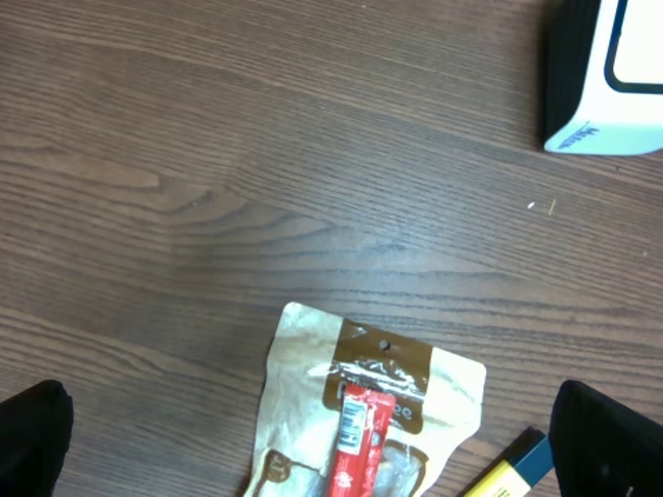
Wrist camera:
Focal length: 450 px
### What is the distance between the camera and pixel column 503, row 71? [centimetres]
That's 35.0 centimetres.

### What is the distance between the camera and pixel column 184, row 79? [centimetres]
That's 33.0 centimetres.

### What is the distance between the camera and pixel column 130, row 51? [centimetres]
That's 32.8 centimetres.

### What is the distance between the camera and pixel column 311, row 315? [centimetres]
That's 32.8 centimetres.

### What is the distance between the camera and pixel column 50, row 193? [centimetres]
That's 31.9 centimetres.

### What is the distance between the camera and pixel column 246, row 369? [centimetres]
That's 32.4 centimetres.

